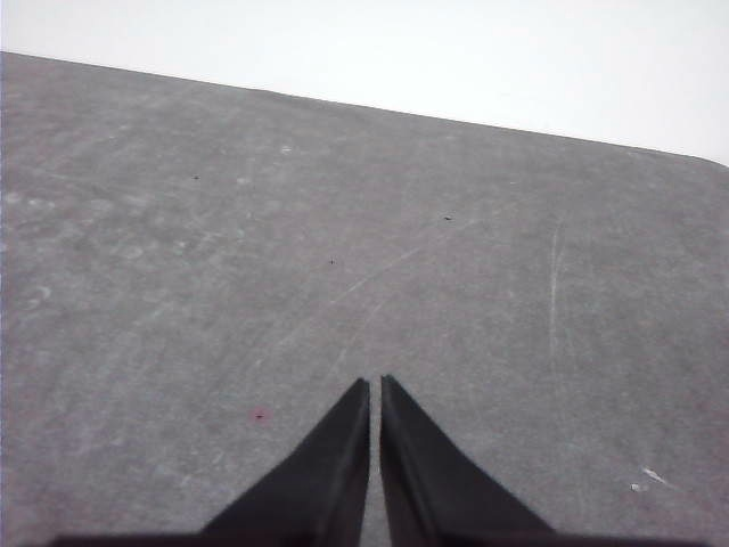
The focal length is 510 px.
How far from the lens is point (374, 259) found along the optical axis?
1.254 ft

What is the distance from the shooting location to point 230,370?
0.274 metres

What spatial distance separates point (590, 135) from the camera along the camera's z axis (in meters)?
0.685

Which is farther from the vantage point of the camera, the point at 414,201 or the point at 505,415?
the point at 414,201

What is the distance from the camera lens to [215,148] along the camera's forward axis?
1.698ft

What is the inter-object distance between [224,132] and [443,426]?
422 millimetres

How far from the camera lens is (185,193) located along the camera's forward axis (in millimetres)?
433

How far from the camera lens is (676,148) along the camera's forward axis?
2.237 feet

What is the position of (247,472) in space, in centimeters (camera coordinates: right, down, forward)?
(-5.5, 8.8, 22.6)

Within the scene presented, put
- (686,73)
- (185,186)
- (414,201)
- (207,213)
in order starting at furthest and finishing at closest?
1. (686,73)
2. (414,201)
3. (185,186)
4. (207,213)

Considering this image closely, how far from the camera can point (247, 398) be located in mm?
260

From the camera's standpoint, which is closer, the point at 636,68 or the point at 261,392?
the point at 261,392

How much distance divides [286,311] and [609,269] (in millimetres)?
259

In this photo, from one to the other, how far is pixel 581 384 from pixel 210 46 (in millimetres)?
621

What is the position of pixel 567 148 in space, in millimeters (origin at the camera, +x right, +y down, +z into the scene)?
(244, -155, 652)

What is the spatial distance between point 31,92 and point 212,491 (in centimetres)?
57.1

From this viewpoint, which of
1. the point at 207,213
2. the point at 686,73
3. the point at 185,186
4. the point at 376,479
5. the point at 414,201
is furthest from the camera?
the point at 686,73

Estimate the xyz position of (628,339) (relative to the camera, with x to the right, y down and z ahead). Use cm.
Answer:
(16.5, 4.4, 33.8)

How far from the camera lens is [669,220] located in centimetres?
50.5

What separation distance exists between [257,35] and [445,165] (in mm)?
315

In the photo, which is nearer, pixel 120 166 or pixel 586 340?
pixel 586 340

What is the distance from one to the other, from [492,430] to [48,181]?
391 mm

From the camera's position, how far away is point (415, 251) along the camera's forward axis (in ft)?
1.308
